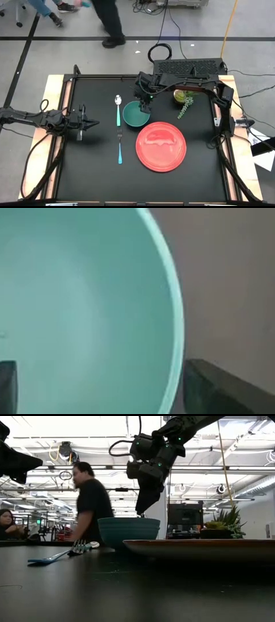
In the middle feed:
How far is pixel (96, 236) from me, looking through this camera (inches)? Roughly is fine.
about 7 inches

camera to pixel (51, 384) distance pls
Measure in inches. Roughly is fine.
about 8 inches

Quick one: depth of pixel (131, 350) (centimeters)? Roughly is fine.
about 17 centimeters

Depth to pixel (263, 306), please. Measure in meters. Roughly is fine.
about 0.22 meters

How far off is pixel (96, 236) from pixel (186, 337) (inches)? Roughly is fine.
about 3 inches

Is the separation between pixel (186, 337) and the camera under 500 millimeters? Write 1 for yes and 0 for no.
1

